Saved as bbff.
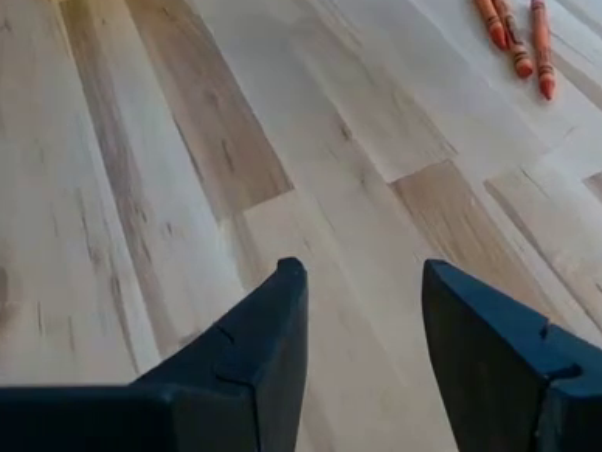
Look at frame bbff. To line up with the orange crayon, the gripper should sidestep right.
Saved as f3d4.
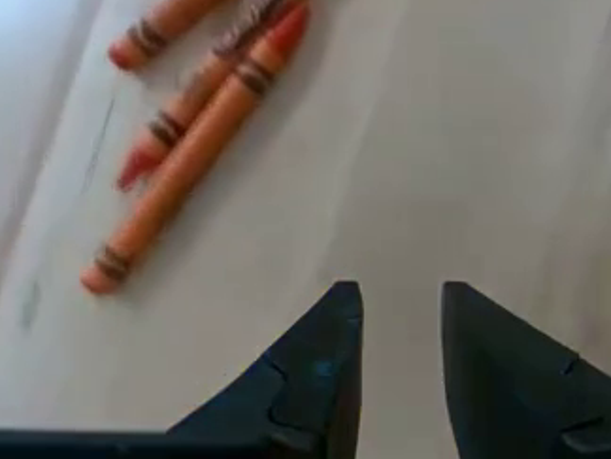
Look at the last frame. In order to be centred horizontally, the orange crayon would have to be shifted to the right.
